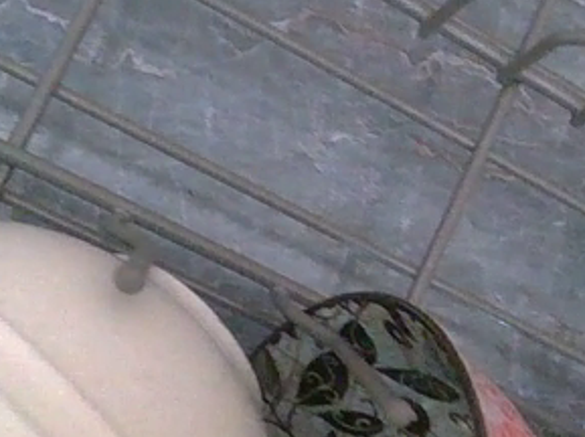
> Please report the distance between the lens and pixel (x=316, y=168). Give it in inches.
~9.7 inches
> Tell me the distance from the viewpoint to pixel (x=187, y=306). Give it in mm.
~141 millimetres
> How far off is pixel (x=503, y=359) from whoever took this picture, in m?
~0.257 metres
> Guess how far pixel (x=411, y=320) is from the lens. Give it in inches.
~5.7 inches
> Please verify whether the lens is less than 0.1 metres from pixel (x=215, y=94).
no
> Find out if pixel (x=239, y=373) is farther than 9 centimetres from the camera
yes
